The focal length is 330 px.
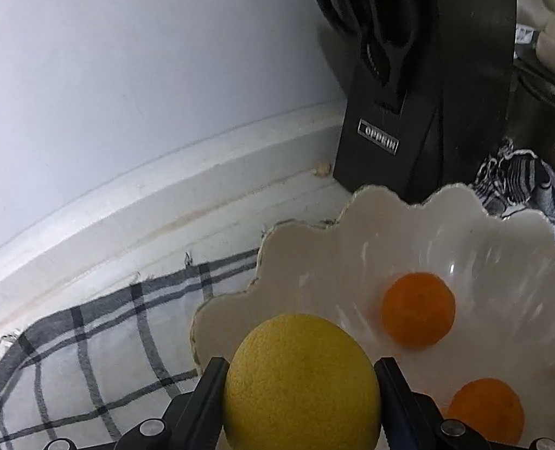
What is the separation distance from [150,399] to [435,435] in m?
0.184

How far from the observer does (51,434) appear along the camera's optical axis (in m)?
0.163

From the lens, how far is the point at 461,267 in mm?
195

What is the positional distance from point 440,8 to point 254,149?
0.630ft

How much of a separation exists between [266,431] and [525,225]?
209 mm

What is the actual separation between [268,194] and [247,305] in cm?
16.4

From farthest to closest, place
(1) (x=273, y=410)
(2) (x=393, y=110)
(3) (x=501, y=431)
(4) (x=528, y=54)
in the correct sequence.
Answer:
(4) (x=528, y=54), (2) (x=393, y=110), (3) (x=501, y=431), (1) (x=273, y=410)

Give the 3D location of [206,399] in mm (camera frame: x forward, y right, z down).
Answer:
(82, -21, 48)

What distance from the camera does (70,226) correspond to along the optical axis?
239 millimetres

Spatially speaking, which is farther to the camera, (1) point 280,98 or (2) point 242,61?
(1) point 280,98

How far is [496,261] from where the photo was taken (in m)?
0.189

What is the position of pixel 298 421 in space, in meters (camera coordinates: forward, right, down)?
(0.075, 0.005, 0.050)

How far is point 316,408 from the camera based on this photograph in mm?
76

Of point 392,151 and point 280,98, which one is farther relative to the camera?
point 280,98

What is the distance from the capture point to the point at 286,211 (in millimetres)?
296

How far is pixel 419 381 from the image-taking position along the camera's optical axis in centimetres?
17.2

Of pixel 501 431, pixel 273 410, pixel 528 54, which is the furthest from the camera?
pixel 528 54

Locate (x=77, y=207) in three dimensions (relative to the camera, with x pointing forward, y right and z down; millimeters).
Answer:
(241, -165, -20)

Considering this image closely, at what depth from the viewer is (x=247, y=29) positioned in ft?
0.740

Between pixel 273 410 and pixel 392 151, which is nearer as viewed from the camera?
pixel 273 410

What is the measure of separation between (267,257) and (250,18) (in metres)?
0.183

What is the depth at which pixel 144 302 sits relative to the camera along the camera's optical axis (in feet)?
0.753

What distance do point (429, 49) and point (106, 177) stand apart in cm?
24.8
